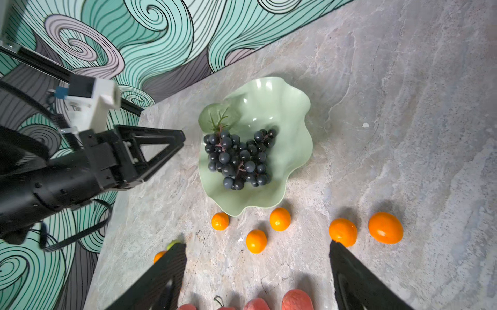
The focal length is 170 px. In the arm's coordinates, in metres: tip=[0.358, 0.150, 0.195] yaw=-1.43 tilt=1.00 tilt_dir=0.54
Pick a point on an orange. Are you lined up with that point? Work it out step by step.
Orange: at (385, 227)
Where the gripper would land, going straight down: (325, 242)
Gap right in the image ≈ 0.071 m
Gap up in the image ≈ 0.014 m
Image right, in the arm's axes = (cos(yaw), sin(yaw)) = (cos(-1.43), sin(-1.43)) = (0.140, -0.990)
Image up, in the arm's axes = (-sin(yaw), cos(yaw)) = (0.990, 0.140)
Move = gap right × image right + gap up × image up = 0.071 × (0.140, -0.990) + 0.014 × (0.990, 0.140) = (0.024, -0.068) m
Target = tip + move = (0.358, 0.150) + (0.024, -0.068) = (0.382, 0.082) m
Length of the move = √(0.024² + (-0.068)²) = 0.072 m
Lined up (within 0.02 m)? 0.072 ≥ 0.02, so no
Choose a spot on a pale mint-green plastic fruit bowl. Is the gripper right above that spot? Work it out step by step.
Pale mint-green plastic fruit bowl: at (266, 105)
Where the gripper would land, going straight down: (325, 242)
Gap right in the image ≈ -0.063 m
Gap up in the image ≈ 0.221 m
Image right, in the arm's axes = (cos(yaw), sin(yaw)) = (cos(-1.43), sin(-1.43)) = (0.140, -0.990)
Image up, in the arm's axes = (-sin(yaw), cos(yaw)) = (0.990, 0.140)
Move = gap right × image right + gap up × image up = -0.063 × (0.140, -0.990) + 0.221 × (0.990, 0.140) = (0.210, 0.093) m
Target = tip + move = (0.358, 0.150) + (0.210, 0.093) = (0.568, 0.243) m
Length of the move = √(0.210² + 0.093²) = 0.230 m
Lined up (within 0.02 m)? 0.230 ≥ 0.02, so no
